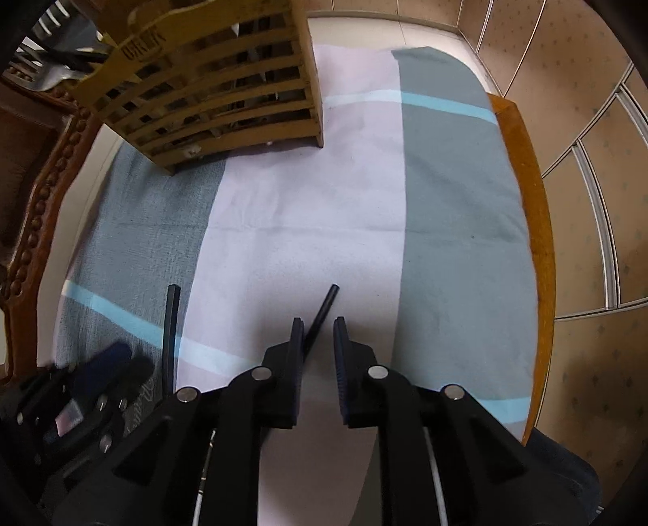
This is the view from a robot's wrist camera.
### nearer the camera? point column 338, row 334 or point column 169, row 262
point column 338, row 334

### nearer the camera? point column 210, row 297 or point column 377, row 354
point column 377, row 354

### Report the depth value at point column 404, row 323. I need it in m.
0.130

### Can you tell how far point column 494, row 280 is from the camera? I need it in m.
0.125

### Say how far point column 210, row 297 is from point column 494, row 280. I need it in m.
0.181

### How far does the camera sit from point column 518, row 262? I need it in m.
0.124

### Any idea how far point column 404, row 323 is from point column 377, row 354? I need it in m.
0.023

### Based on this photo, what's the distance between point column 169, row 262 and point column 518, row 262? I need it in m.
0.246

